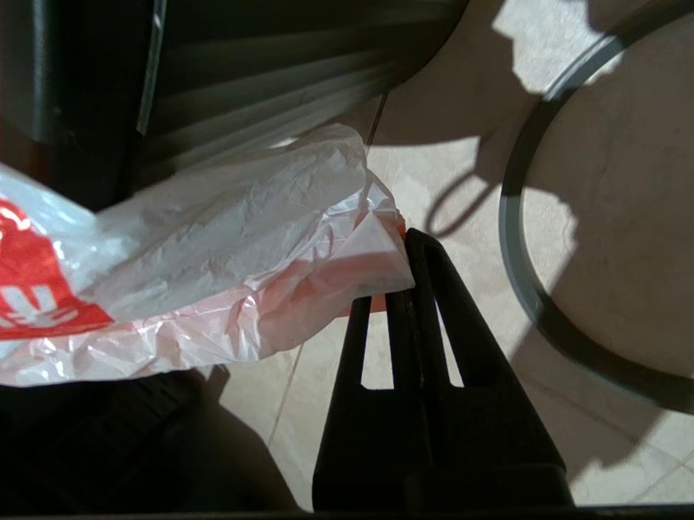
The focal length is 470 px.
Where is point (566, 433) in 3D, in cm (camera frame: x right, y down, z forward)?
(17.4, 13.8, 36.3)

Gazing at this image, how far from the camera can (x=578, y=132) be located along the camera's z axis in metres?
0.276

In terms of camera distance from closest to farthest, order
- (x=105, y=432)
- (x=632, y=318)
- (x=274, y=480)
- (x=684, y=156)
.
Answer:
(x=684, y=156)
(x=632, y=318)
(x=105, y=432)
(x=274, y=480)

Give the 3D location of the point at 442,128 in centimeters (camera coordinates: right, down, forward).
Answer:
(6.4, -9.0, 31.6)

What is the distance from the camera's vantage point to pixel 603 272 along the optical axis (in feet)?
0.988

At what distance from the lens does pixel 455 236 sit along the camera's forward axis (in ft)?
1.123

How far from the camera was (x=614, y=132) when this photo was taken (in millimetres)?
267

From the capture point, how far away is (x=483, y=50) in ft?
0.935

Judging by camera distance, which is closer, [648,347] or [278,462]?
[648,347]

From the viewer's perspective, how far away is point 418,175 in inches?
13.29

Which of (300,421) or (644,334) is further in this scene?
(300,421)

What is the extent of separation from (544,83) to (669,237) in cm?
12.0

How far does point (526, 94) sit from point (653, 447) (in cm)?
27.1

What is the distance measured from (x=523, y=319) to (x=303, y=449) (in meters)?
0.307

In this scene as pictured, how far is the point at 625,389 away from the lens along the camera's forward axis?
1.041ft

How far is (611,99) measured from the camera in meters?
0.261

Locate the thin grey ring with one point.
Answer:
(519,289)

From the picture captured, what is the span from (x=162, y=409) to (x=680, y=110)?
1.688 feet
